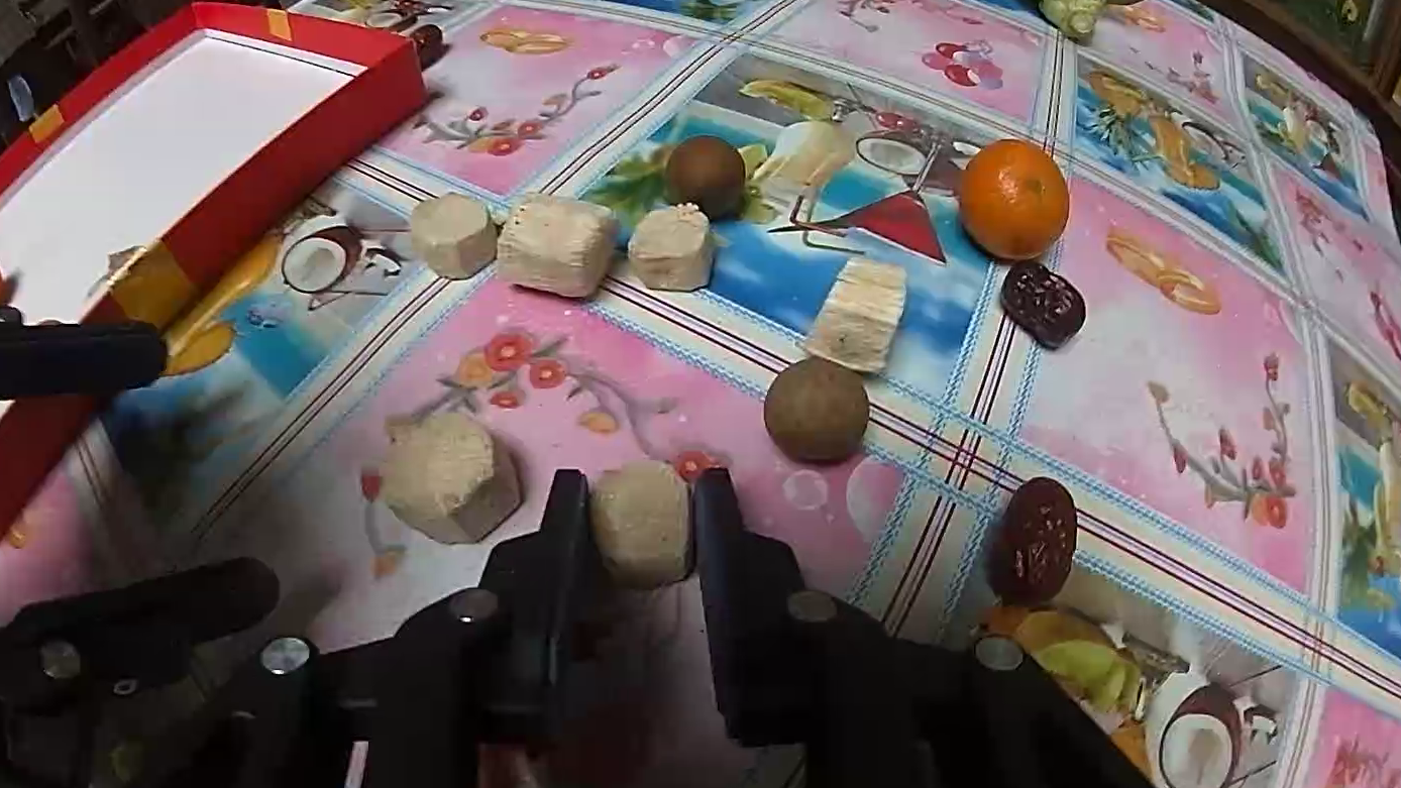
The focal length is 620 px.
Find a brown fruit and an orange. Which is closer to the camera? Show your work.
Brown fruit: pixel (814, 414), depth ≈ 12.3 cm
Orange: pixel (1009, 195), depth ≈ 14.8 cm
Depths: 12.3 < 14.8
Answer: brown fruit
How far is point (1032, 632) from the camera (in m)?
0.103
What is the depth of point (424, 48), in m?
0.260
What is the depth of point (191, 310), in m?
0.178
